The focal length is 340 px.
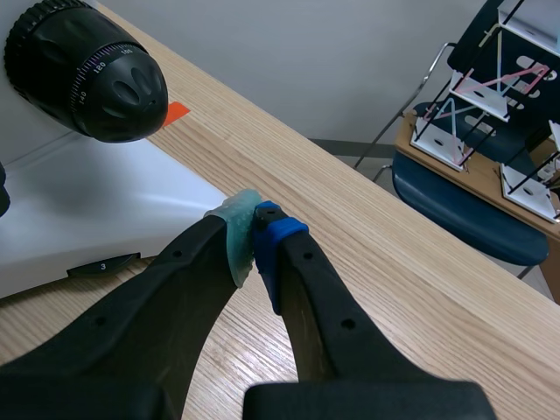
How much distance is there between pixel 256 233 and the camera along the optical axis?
0.117 metres

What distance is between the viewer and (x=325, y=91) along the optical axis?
1.216 meters

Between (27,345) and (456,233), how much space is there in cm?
91.9

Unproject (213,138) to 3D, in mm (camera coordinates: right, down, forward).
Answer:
(-74, -70, 347)

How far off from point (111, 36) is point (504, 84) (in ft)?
3.555

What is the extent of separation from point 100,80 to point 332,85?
45.31 inches

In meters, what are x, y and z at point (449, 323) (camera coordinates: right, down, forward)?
(0.143, 0.100, 0.296)

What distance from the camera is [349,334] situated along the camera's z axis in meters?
0.064

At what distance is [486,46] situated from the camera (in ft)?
2.817

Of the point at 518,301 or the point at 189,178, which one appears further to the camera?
the point at 518,301

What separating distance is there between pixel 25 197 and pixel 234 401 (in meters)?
0.171

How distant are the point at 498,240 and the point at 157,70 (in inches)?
38.08

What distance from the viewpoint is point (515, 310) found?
32.7 centimetres

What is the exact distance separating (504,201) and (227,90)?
2.889 ft

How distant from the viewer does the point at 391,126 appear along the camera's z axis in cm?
137.2

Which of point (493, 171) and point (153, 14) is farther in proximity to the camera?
point (493, 171)

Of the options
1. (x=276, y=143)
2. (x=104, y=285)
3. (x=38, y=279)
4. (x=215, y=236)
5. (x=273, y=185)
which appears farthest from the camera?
(x=276, y=143)

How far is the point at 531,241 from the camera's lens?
36.31 inches

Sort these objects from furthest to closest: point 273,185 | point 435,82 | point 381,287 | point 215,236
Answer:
point 435,82 > point 273,185 > point 381,287 > point 215,236

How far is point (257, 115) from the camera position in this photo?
391 mm

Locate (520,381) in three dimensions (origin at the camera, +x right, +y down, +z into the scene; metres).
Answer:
(0.196, 0.146, 0.282)

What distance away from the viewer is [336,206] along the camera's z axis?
1.115 feet

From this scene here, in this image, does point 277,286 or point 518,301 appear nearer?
point 277,286
